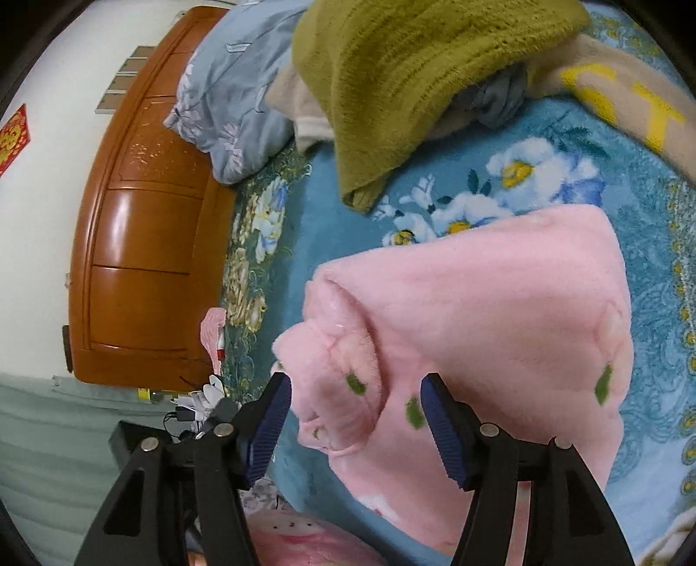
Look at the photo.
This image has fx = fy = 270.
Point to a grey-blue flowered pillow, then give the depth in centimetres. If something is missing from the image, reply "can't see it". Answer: (231, 100), 48 centimeters
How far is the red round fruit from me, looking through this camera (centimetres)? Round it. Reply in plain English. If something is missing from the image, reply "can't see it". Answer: can't see it
